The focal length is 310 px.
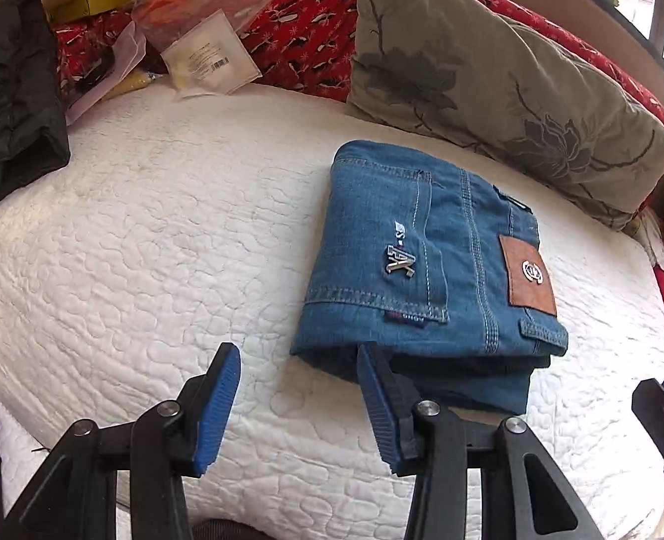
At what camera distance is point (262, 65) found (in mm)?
493

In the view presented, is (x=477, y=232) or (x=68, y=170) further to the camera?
(x=68, y=170)

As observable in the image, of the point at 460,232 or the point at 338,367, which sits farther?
the point at 460,232

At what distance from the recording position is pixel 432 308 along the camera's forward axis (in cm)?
17.2

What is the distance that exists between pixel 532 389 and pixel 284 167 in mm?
328

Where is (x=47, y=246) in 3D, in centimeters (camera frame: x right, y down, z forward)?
(-28.1, -2.4, 20.6)

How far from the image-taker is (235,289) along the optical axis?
21.6cm

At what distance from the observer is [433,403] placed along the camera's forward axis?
0.079 metres

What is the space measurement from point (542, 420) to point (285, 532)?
224 millimetres

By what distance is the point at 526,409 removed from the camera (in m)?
0.199

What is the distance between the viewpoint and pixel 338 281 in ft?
0.583

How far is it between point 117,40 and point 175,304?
2.265ft

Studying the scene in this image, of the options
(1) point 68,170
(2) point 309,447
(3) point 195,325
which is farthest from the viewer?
(1) point 68,170

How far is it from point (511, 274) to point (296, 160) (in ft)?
0.815

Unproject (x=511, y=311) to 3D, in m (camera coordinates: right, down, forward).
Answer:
(0.129, 0.029, 0.190)

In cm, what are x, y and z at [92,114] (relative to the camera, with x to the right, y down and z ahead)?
(-42.5, -28.7, 37.4)

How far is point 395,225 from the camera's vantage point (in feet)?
0.653

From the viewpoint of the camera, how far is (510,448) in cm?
5.8

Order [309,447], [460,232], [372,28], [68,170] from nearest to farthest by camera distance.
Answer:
[309,447]
[460,232]
[68,170]
[372,28]

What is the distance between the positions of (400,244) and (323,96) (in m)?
0.470

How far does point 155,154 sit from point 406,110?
0.366m

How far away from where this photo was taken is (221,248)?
237mm

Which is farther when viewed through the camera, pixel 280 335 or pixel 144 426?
pixel 280 335
